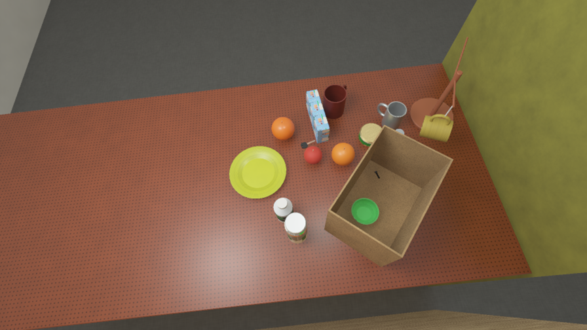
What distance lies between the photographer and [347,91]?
113.6 cm

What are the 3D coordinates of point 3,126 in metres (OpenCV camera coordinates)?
(-1.171, -0.158, 1.155)

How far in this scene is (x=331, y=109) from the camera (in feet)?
3.39

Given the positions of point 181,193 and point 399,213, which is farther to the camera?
point 181,193

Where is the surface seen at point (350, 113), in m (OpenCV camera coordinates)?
(0.219, -0.196, 1.091)

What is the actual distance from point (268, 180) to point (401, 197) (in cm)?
44.5

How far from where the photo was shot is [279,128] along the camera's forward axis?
99.6cm

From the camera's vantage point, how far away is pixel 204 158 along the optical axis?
104.4cm

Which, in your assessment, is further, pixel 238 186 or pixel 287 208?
pixel 238 186

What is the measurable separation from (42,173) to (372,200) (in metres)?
1.19

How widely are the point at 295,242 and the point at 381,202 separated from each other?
0.31 m

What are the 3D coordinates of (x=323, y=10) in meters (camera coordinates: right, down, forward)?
(0.267, -1.382, 2.560)

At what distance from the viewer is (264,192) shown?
963mm

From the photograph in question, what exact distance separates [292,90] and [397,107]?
1.350 ft

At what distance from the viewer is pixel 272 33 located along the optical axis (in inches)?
97.49

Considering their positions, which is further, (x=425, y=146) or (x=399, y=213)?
(x=399, y=213)

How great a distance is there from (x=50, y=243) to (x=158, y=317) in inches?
34.52

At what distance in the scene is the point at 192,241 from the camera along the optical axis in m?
0.92

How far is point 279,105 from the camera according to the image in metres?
1.12

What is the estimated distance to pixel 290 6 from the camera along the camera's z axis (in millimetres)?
2606

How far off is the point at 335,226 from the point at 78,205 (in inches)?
34.73
